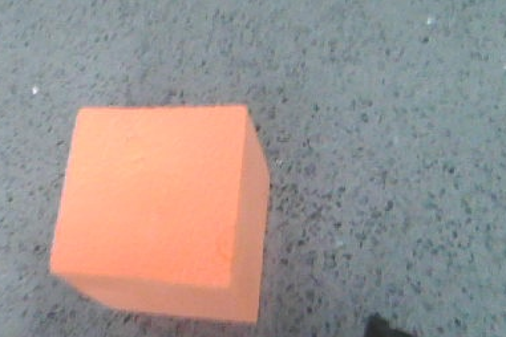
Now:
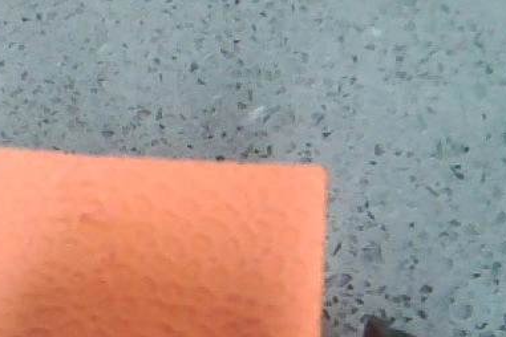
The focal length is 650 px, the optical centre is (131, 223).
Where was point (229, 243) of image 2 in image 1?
[196, 148]
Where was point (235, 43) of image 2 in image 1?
[230, 47]
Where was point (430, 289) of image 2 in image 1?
[344, 191]
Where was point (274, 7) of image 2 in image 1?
[254, 23]
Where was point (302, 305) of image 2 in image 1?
[230, 174]
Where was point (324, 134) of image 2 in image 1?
[284, 102]
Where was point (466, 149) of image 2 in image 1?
[370, 105]
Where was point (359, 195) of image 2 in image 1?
[303, 138]
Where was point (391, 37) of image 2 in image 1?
[327, 38]
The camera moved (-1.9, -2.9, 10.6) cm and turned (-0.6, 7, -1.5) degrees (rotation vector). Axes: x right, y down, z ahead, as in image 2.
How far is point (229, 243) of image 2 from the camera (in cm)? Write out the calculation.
Same point in image 1: (196, 148)
Lens distortion: small
Without the rotation = (196, 148) rotated by (0.6, -7, 1.5) degrees = (118, 142)
Parallax in x = 118 - 229 = -111 px
Pixels from centre = 118 - 131 = -13 px
Depth = (focal length × move right - pixels from centre × move ahead) / parallax = (650 × (-1.9) - (-13) × 10.6) / (-111) = (-1235 - (-137.8)) / (-111) = -1097.2 / (-111) = 9.9 cm
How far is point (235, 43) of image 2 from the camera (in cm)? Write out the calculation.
Same point in image 1: (230, 47)
Lens distortion: small
Without the rotation = (230, 47) rotated by (0.6, -7, 1.5) degrees = (155, 43)
Parallax in x = 155 - 235 = -80 px
Pixels from centre = 155 - 131 = 24 px
Depth = (focal length × move right - pixels from centre × move ahead) / parallax = (650 × (-1.9) - 24 × 10.6) / (-80) = (-1235 - 254.4) / (-80) = -1489.4 / (-80) = 18.6 cm
